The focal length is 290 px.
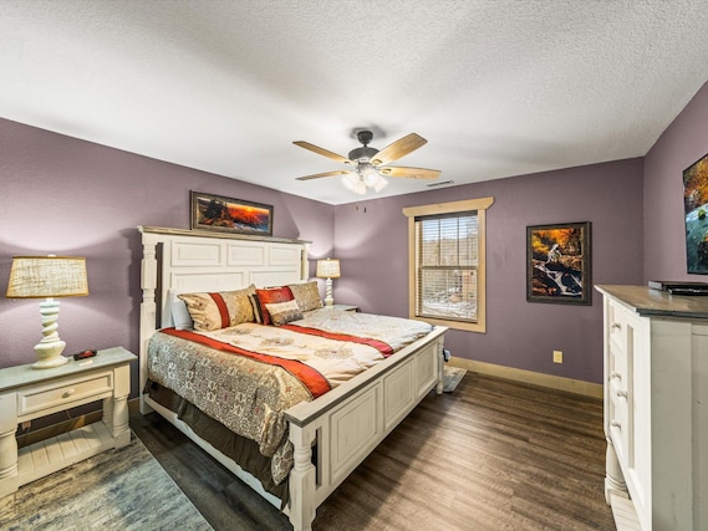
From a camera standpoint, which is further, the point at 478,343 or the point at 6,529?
the point at 478,343

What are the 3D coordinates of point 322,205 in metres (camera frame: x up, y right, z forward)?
(1.00, -0.50, 4.85)

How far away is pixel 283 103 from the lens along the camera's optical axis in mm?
1924

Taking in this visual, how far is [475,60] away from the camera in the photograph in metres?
1.47

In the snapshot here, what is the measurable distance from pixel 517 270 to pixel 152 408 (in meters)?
4.10

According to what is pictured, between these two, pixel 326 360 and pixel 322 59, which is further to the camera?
pixel 326 360

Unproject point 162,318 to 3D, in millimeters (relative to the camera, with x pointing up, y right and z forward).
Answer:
(-524, -1857, 2889)

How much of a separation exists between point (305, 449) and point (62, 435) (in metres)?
2.26

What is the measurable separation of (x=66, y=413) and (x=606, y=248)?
5.15 meters

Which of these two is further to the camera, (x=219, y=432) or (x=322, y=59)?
(x=219, y=432)

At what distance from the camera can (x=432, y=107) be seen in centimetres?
192

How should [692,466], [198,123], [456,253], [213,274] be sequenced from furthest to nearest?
[456,253]
[213,274]
[198,123]
[692,466]

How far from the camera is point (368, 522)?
1.57 m

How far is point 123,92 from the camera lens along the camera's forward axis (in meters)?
1.85

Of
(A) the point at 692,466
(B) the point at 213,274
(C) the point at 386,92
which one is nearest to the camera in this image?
(A) the point at 692,466

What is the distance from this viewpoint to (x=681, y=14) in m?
1.17

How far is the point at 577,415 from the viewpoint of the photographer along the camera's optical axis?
2557 mm

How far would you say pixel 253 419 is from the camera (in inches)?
63.5

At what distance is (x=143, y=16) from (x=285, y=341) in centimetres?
203

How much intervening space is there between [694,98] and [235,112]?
9.72 ft

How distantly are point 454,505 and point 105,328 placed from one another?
3069mm

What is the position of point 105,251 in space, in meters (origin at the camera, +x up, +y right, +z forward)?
(0.12, -2.20, 2.66)

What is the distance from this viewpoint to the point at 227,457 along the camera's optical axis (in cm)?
188
